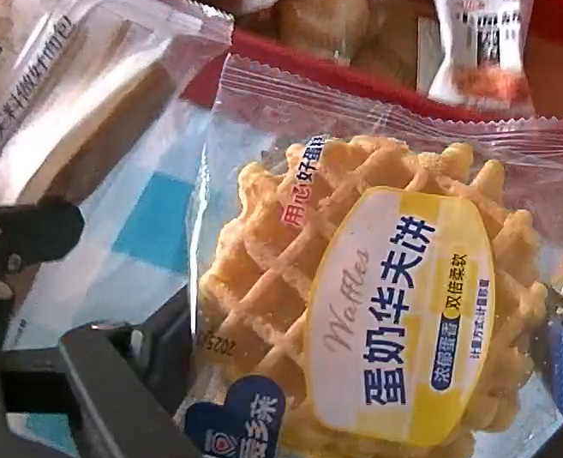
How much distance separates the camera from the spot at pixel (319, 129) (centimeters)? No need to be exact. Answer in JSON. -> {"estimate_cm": 14}
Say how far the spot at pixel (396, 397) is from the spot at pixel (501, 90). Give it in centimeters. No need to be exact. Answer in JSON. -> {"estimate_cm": 28}
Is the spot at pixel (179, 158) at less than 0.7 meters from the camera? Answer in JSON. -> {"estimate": true}
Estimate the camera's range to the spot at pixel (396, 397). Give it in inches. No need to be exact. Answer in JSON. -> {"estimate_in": 4}
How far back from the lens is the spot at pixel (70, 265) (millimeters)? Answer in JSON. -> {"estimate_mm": 350}
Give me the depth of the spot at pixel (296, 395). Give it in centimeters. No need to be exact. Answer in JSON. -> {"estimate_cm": 11}
